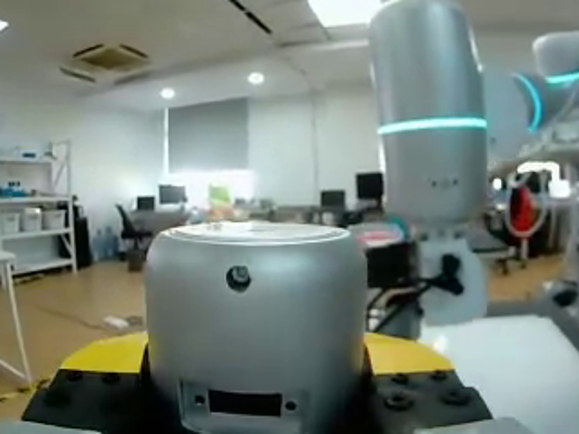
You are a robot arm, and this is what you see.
The distance between the lens and the point at column 84, row 8 is 2.5 meters.
From the viewpoint of this photo, the point at column 313, row 64 is 4.3 meters away.
The distance from the camera to the point at column 207, row 103 is 5.4 meters.
From the lens, the point at column 422, row 143 is about 0.3 meters away.
From the lens, the point at column 281, row 87 is about 5.0 meters away.
Looking through the camera, the point at column 507, row 62 is about 4.1 meters away.
